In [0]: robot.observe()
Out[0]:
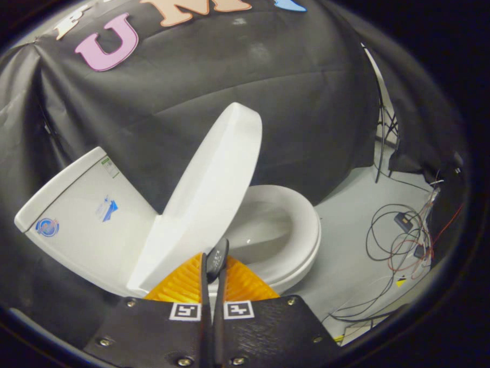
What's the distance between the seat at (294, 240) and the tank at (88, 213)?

approx 17.9 inches

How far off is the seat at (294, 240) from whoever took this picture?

It's about 13.1 inches away.

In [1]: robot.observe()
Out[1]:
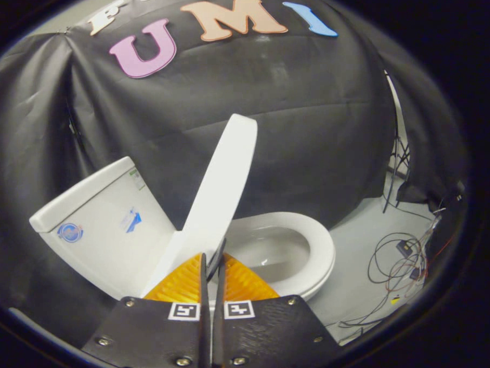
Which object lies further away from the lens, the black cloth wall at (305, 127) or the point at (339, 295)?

The black cloth wall at (305, 127) lies farther out.

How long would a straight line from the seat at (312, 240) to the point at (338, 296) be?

That's roughly 13.1 inches.

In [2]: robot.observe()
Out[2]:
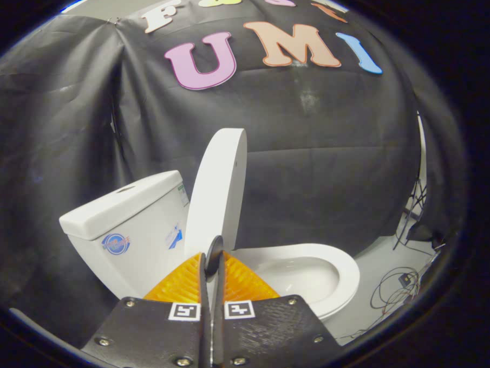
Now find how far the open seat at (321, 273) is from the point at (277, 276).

Somewhere around 5.4 inches.

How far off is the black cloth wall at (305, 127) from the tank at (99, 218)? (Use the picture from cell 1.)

roughly 28.7 inches

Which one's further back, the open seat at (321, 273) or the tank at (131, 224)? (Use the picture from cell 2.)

That would be the open seat.

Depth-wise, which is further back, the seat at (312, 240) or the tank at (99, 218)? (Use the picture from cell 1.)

The seat, it's more distant.

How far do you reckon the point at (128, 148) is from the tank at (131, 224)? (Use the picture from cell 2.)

Just about 20.5 inches.

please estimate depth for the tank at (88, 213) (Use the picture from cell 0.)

The tank at (88, 213) sits about 10.9 inches away.

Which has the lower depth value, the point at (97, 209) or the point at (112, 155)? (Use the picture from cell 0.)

The point at (97, 209) is nearer the lens.

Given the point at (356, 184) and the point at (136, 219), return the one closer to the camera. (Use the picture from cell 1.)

The point at (136, 219) is closer.

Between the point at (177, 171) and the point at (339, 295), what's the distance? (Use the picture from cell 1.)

I get 33.7 inches.

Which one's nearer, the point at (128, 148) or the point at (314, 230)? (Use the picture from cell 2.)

The point at (128, 148) is closest.

